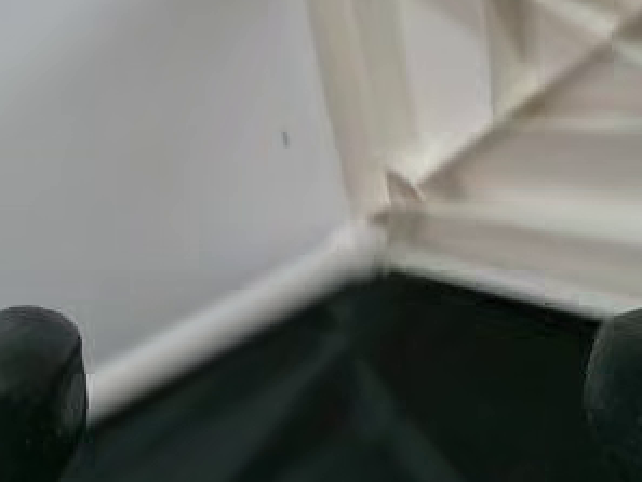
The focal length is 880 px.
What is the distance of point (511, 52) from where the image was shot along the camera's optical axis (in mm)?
557

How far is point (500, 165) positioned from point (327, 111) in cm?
15.7

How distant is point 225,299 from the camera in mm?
761

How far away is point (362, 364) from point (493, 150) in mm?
174

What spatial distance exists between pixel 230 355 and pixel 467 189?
21.6 cm

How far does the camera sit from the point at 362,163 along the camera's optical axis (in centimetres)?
71.2

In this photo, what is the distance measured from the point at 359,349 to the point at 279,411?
80 millimetres

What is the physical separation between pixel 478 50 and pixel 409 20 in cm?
6.2

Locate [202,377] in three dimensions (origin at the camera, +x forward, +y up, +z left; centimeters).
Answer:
(64.3, -9.9, 8.7)

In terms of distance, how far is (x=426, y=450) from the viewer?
19.99 inches

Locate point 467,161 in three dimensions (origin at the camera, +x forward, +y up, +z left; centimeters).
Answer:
(64.5, 5.7, -10.5)

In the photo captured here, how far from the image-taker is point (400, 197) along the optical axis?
2.293 ft

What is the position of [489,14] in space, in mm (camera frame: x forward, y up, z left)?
(555, 141, -104)

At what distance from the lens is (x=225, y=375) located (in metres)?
0.64

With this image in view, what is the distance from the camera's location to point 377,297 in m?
0.69

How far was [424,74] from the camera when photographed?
62.8 centimetres

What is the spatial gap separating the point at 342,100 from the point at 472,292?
0.18 m

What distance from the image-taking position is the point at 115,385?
0.63m
